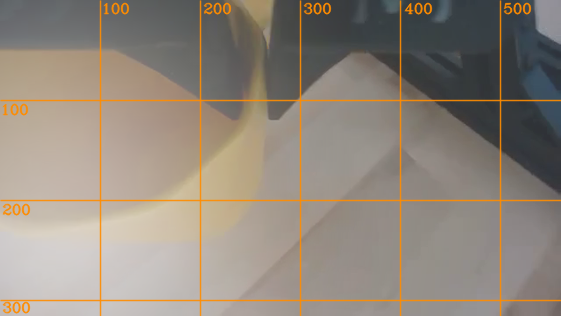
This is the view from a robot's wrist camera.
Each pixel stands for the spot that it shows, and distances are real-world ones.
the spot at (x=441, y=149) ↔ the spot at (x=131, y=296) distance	200 mm.
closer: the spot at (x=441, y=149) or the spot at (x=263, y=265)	The spot at (x=263, y=265).
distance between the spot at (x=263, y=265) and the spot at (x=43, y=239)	128 mm.
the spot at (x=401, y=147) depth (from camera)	180 mm.
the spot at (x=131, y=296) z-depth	149 mm.
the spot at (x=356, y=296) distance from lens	146 mm.
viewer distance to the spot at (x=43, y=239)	162 mm.
